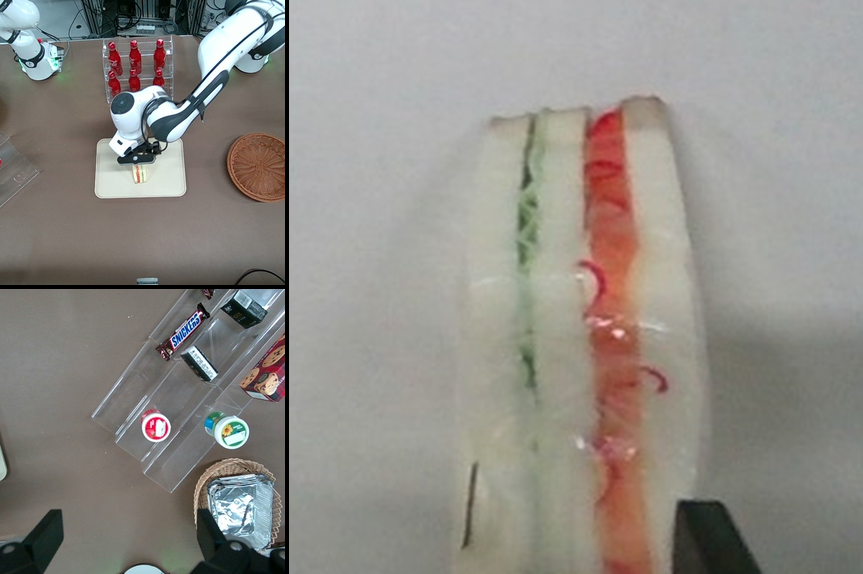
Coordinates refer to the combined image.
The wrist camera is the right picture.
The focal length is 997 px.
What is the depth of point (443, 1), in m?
0.270
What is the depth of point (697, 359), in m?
0.205
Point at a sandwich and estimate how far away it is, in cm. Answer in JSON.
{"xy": [577, 416], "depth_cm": 20.1}
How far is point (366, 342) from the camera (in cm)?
27.7
